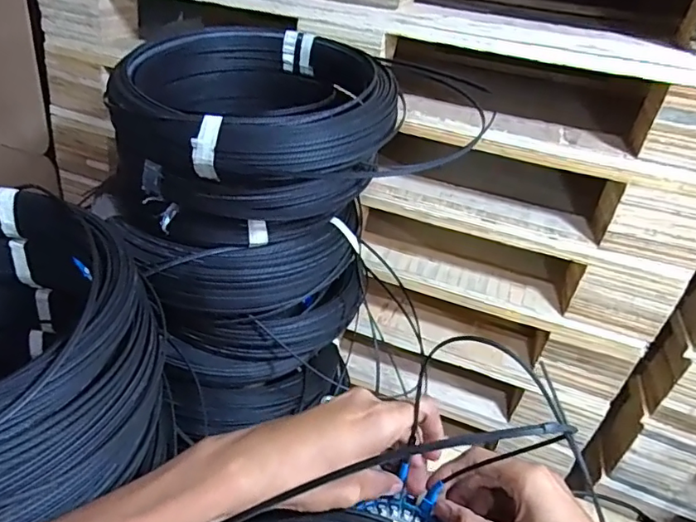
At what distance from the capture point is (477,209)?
0.780 m

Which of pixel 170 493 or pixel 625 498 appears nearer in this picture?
pixel 170 493

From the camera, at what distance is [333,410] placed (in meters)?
0.343

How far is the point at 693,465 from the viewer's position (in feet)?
2.715

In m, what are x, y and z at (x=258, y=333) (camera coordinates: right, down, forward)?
(-0.103, 0.082, 0.589)

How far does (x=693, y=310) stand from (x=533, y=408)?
267mm

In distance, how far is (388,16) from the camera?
2.285ft

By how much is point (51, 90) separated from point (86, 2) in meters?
0.177

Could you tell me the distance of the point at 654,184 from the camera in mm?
692

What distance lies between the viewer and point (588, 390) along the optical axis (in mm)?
855

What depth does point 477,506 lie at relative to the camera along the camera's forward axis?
0.409 meters

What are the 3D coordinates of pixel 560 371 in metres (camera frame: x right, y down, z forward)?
(0.325, 0.173, 0.849)

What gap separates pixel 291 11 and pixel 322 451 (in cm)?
61.4

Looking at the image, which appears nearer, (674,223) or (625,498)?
(674,223)

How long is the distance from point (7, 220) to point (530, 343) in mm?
800

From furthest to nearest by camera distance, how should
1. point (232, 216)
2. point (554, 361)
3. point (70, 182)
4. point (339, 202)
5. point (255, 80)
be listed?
point (70, 182), point (554, 361), point (255, 80), point (339, 202), point (232, 216)

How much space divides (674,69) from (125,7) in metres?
0.792

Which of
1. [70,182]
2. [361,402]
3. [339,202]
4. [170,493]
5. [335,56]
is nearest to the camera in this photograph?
[170,493]

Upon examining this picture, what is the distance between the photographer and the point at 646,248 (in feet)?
2.377

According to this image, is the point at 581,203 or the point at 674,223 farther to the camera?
the point at 581,203

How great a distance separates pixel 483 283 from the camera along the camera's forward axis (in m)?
0.846

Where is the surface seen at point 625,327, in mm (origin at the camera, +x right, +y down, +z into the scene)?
(385, 95, 779)

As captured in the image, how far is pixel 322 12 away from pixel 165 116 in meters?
0.336
